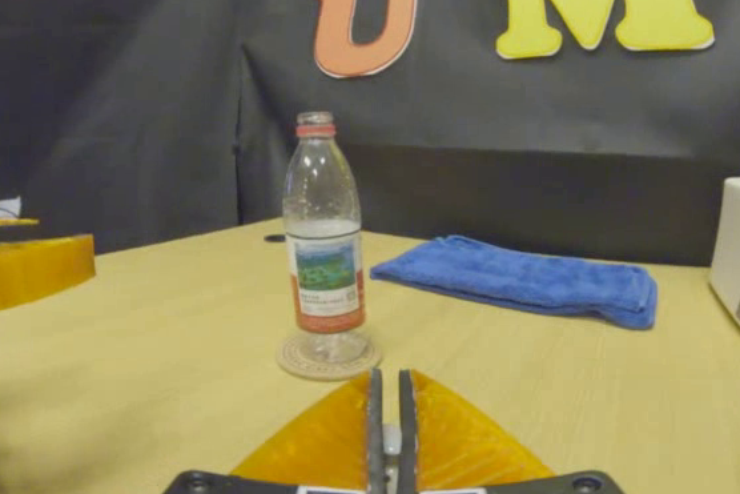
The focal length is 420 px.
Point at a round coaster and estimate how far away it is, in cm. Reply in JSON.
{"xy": [301, 365], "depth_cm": 31.4}
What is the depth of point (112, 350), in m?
0.309
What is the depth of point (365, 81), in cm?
80.0
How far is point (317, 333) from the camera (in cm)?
33.4
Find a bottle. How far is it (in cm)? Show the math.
Position in the image: (318, 205)
Edge pixels: (287, 240), (360, 236)
Size in pixels = √((360 - 287)² + (240 - 236)²) = 73 px
True size ≈ 5.7 cm
Depth = focal length · true size / size in pixels = 420 · 5.7 / 73 = 32.8 cm
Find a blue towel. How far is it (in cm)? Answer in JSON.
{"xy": [466, 268], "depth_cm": 53.1}
